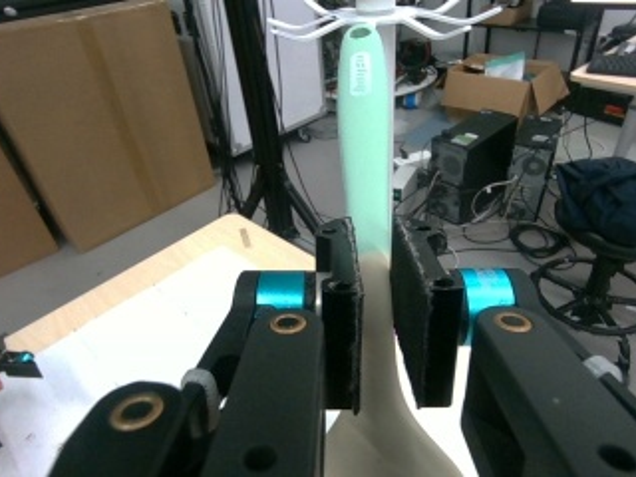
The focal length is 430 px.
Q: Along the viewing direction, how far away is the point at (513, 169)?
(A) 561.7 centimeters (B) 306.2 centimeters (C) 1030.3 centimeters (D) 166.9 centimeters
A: D
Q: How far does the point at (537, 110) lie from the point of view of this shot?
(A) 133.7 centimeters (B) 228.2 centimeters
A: B
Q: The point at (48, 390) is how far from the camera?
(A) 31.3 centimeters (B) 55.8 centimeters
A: B
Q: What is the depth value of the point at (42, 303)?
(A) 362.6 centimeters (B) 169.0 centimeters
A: B
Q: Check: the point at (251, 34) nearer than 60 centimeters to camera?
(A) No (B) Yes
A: A
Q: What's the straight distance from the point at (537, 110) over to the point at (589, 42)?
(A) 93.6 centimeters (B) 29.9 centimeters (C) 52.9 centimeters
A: C
